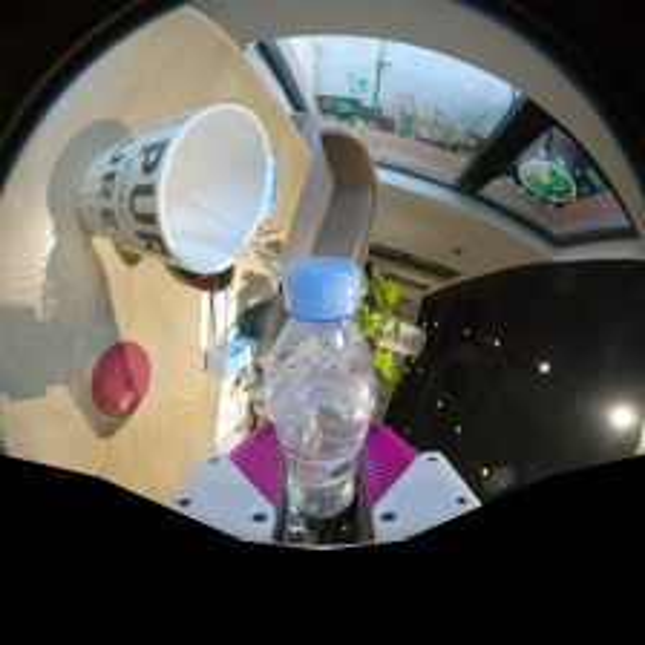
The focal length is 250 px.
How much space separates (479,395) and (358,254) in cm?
283.7

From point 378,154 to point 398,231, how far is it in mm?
1350

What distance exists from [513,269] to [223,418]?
286.0 centimetres

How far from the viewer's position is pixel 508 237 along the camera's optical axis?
4.825ft

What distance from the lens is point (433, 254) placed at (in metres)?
3.050

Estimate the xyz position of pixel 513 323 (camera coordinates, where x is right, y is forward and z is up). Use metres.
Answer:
(2.359, 2.460, -0.035)

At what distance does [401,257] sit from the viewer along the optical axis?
13.649 ft

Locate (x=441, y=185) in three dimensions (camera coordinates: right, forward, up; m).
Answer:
(0.819, 1.422, 0.941)

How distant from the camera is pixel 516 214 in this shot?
1242 millimetres

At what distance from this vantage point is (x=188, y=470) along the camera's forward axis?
0.369 metres

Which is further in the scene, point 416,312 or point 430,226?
point 416,312

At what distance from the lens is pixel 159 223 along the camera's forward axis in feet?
0.243

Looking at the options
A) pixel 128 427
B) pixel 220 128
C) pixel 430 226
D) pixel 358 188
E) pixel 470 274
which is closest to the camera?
pixel 220 128

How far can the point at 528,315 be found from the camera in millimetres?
2180

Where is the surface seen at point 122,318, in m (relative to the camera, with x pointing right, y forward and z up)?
(-0.194, 0.183, 0.003)

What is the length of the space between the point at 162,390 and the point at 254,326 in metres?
0.224

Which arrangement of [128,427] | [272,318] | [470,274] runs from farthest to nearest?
[470,274]
[272,318]
[128,427]

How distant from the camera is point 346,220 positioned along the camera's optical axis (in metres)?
1.399

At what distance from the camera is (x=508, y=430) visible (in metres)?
2.035

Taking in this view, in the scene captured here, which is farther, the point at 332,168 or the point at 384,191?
the point at 384,191

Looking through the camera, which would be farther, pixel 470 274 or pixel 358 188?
pixel 470 274

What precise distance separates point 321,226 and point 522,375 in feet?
8.613

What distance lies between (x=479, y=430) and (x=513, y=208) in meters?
2.738
